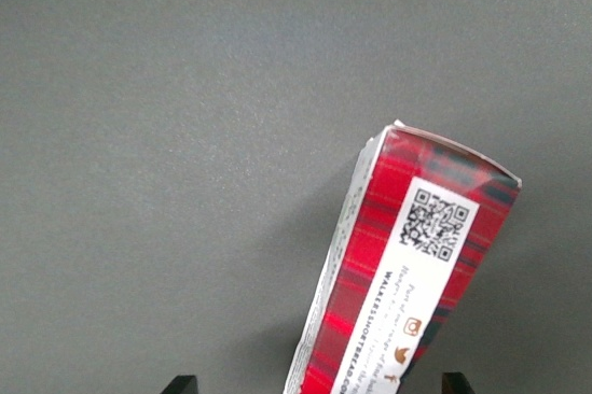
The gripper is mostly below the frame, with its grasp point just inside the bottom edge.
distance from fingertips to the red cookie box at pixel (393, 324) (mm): 67
